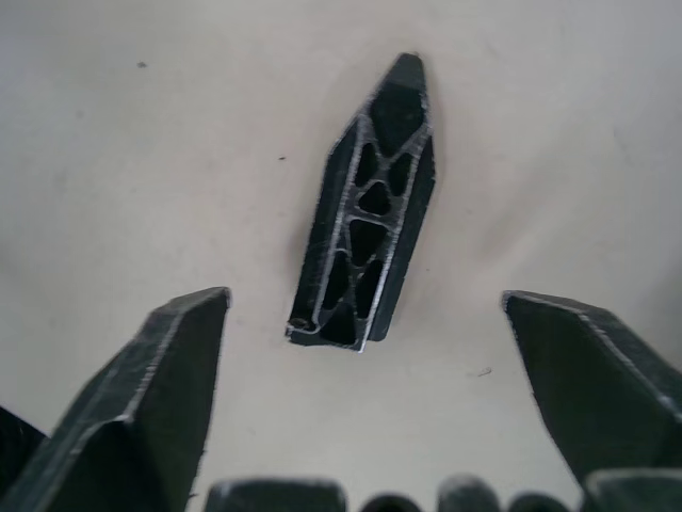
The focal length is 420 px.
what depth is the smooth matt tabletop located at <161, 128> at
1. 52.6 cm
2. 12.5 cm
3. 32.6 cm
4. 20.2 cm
2. 12.5 cm
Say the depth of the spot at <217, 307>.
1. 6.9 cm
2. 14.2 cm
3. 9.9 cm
3. 9.9 cm
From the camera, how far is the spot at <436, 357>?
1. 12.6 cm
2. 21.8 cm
1. 12.6 cm
